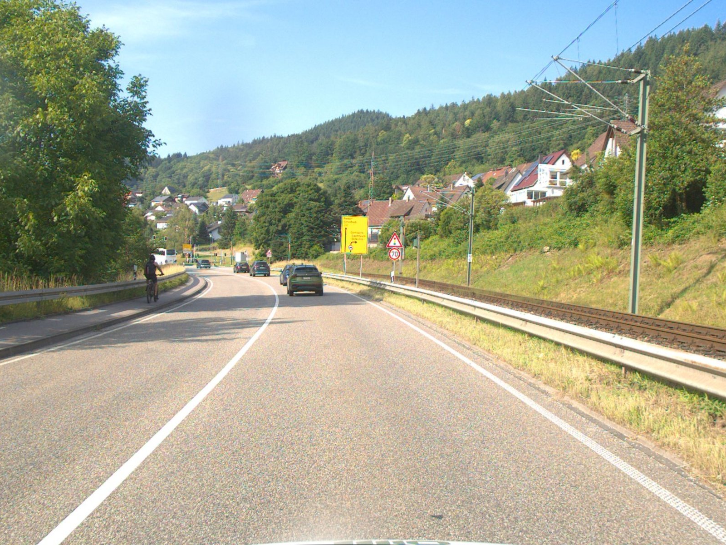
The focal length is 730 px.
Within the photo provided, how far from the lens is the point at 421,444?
6.05m

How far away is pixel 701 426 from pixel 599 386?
187 cm

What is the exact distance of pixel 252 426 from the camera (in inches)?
266

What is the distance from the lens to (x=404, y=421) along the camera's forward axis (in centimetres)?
694

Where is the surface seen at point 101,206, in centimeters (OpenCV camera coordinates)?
(-890, -213, 2486)

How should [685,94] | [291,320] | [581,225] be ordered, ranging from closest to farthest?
[291,320]
[685,94]
[581,225]

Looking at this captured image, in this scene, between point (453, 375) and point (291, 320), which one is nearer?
point (453, 375)

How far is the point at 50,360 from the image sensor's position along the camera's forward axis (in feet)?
37.8

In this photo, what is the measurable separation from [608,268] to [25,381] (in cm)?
3180

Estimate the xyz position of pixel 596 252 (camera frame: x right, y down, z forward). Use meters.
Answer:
(12.53, -1.00, 39.42)

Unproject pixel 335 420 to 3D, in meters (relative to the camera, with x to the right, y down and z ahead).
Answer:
(-0.26, 1.34, 6.97)

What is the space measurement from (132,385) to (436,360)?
4.53 meters

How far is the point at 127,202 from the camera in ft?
99.4

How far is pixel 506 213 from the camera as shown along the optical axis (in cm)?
7991

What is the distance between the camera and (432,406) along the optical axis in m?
7.70

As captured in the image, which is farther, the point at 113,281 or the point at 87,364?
the point at 113,281

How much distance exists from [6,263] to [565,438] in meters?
20.9

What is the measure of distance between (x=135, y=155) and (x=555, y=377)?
23.6m

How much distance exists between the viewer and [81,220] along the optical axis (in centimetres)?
2375

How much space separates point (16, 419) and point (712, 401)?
6.45m

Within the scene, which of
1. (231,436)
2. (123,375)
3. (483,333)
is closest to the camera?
(231,436)

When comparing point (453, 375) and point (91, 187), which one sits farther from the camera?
point (91, 187)

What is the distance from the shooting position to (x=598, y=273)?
3571 centimetres
